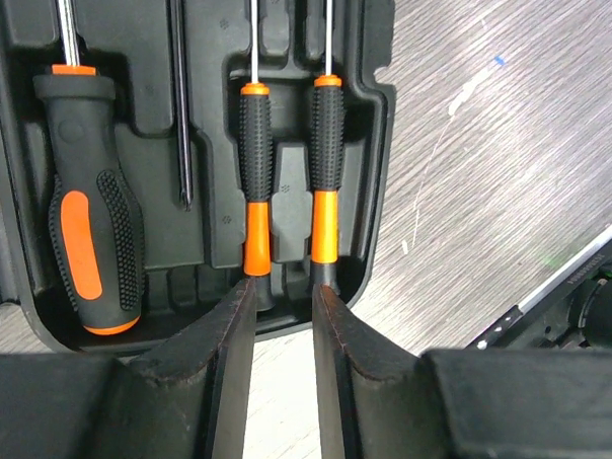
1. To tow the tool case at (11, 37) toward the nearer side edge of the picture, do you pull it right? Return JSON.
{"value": "no"}
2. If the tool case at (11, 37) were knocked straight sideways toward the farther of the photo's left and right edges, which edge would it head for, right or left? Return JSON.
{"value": "right"}
